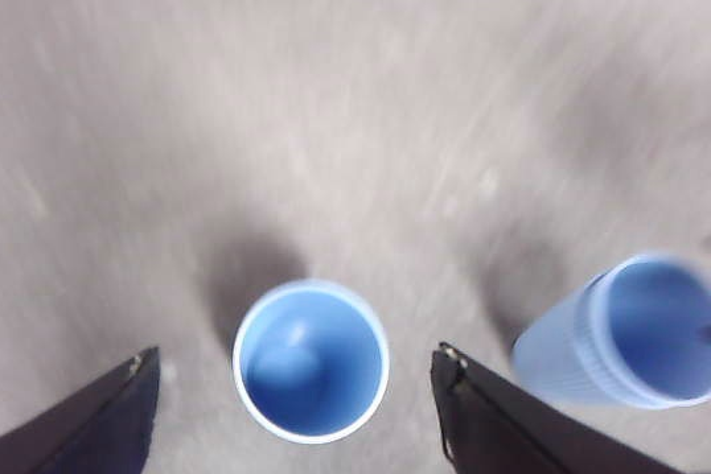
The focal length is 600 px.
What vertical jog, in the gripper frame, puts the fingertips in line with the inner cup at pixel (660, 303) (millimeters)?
down 89
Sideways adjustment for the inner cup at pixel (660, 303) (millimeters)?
right 218
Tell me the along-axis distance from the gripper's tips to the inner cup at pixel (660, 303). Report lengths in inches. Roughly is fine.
8
